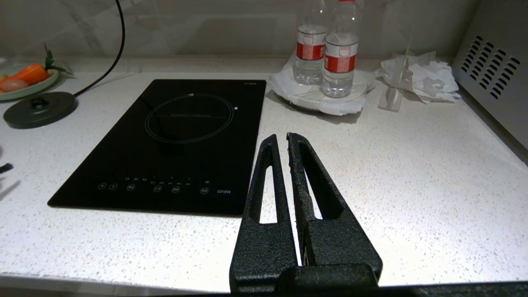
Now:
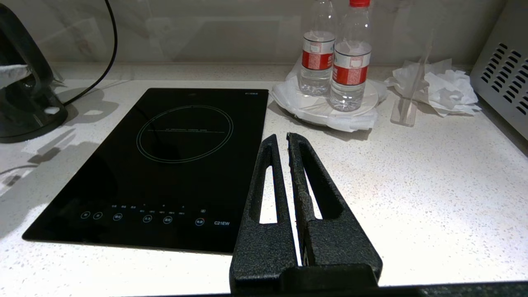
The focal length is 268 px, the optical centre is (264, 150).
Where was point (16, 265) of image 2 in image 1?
[44, 226]
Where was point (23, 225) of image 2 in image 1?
[47, 195]
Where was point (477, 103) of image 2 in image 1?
[457, 91]
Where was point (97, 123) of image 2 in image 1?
[107, 110]
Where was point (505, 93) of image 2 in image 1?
[480, 81]
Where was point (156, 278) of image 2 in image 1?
[167, 235]
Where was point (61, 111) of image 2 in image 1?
[73, 100]
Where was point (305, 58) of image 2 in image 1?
[300, 50]
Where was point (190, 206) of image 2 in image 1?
[195, 178]
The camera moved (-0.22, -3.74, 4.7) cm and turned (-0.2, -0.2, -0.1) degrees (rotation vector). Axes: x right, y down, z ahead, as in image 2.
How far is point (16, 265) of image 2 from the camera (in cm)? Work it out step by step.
Same point in image 1: (44, 226)
Lens distortion: small
With the camera's turn undone = (44, 226) rotated by (0.2, 0.2, 0.1) degrees = (46, 224)
Disparity in y = 224 - 265 = -41 px
Pixels from centre = 224 - 150 = 74 px
Depth = (focal length * move down - pixels from centre * move ahead) / disparity = (268 * (-3.74) - 74 * 4.7) / (-41) = (-1002.32 - 347.8) / (-41) = -1350.12 / (-41) = 32.9 cm
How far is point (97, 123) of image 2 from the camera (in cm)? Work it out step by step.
Same point in image 1: (107, 110)
Lens distortion: small
With the camera's turn undone = (107, 110) rotated by (0.2, 0.2, 0.1) degrees = (108, 109)
Disparity in y = 109 - 123 = -14 px
Pixels from centre = 109 - 150 = -41 px
Depth = (focal length * move down - pixels from centre * move ahead) / disparity = (268 * (-3.74) - (-41) * 4.7) / (-14) = (-1002.32 - (-192.7)) / (-14) = -809.62 / (-14) = 57.8 cm
